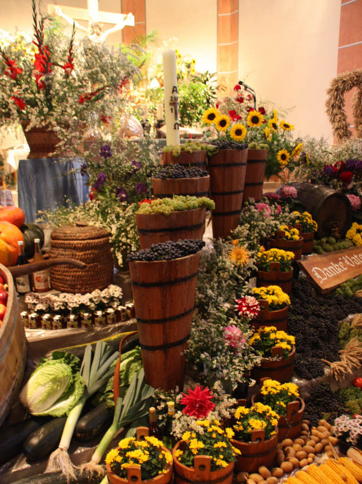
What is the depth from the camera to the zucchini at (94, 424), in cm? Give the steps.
Edges: (74, 437), (113, 409)
Physical size across the line of sight ≈ 22.4 cm
Size in pixels = sqrt((113 - 74)^2 + (437 - 409)^2) = 48 px
Focal length ≈ 380 px
Distance = focal length * physical size / size in pixels = 380 * 22.4 / 48 = 177.3 cm
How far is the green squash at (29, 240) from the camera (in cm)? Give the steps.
Edges: (27, 223), (32, 257)
Physical size across the line of sight ≈ 25.8 cm
Size in pixels = sqrt((32 - 27)^2 + (257 - 223)^2) = 34 px
Distance = focal length * physical size / size in pixels = 380 * 25.8 / 34 = 288.4 cm
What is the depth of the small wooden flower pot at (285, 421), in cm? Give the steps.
Edges: (278, 382), (278, 441)
Physical size across the line of sight ≈ 31.4 cm
Size in pixels = 441 - 382 = 59 px
Distance = focal length * physical size / size in pixels = 380 * 31.4 / 59 = 202.2 cm
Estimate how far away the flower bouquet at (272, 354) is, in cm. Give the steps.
Edges: (272, 326), (272, 379)
Physical size across the line of sight ≈ 31.4 cm
Size in pixels = 379 - 326 = 53 px
Distance = focal length * physical size / size in pixels = 380 * 31.4 / 53 = 225.1 cm
